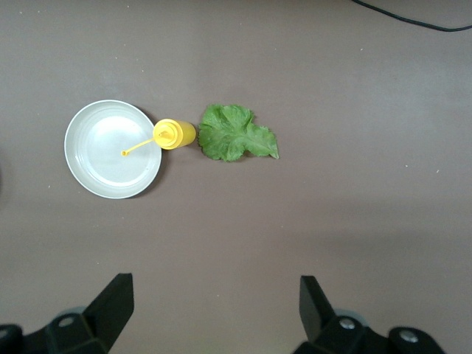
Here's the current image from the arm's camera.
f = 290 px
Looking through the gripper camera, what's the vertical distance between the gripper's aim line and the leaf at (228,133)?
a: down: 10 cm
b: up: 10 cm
b
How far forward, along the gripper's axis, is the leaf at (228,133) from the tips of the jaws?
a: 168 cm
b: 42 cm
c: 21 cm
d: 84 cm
b
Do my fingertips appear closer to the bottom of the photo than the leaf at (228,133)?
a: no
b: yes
b
